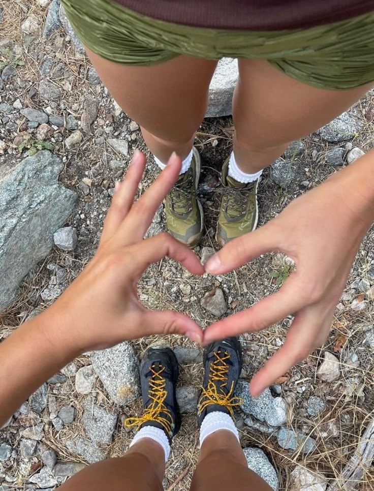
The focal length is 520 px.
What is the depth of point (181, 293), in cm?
137.9
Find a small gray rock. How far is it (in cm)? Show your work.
Pixel: (118, 372)
Opposite edges: (109, 347), (129, 403)
Apparent size = √((129 − 109)² + (403 − 347)²) = 59 px
Real size ≈ 15.1 cm
Depth = focal length × real size / apparent size = 520 × 15.1 / 59 = 133.1 cm
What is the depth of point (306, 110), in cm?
84.6
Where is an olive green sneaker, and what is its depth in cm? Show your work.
Pixel: (185, 206)
Opposite edges: (183, 243), (193, 147)
Apparent size = √((193 − 183)² + (243 − 147)²) = 97 px
Real size ≈ 24.3 cm
Depth = focal length × real size / apparent size = 520 × 24.3 / 97 = 130.3 cm
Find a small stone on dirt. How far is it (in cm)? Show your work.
Pixel: (329, 368)
Opposite edges: (327, 381), (331, 353)
Apparent size = √((331 − 327)² + (381 − 353)²) = 28 px
Real size ≈ 7.1 cm
Depth = focal length × real size / apparent size = 520 × 7.1 / 28 = 131.9 cm
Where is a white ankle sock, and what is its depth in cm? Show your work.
Pixel: (154, 437)
Opposite edges: (138, 431), (169, 446)
Apparent size = √((169 − 138)² + (446 − 431)²) = 34 px
Real size ≈ 8.3 cm
Depth = focal length × real size / apparent size = 520 × 8.3 / 34 = 126.9 cm
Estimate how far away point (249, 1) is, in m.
0.69
